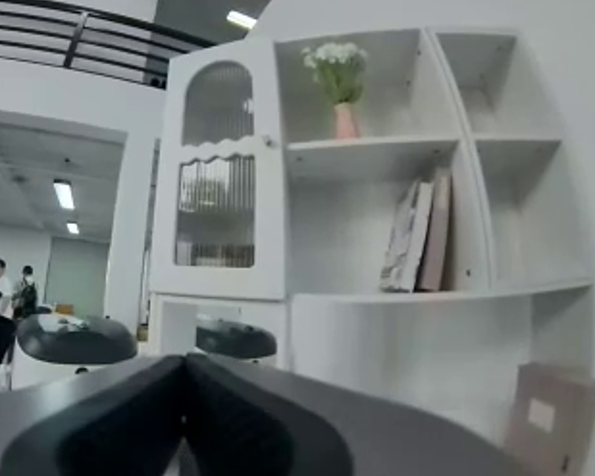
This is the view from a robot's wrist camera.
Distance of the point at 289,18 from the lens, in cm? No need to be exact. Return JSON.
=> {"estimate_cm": 197}
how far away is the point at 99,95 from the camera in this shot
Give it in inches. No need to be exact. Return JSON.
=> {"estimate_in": 63}
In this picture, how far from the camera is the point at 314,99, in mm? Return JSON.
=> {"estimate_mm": 895}
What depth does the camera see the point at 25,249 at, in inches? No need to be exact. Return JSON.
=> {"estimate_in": 173}
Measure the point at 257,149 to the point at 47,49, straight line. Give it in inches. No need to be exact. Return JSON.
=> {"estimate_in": 97}
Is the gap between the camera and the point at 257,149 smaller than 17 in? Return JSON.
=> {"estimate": false}
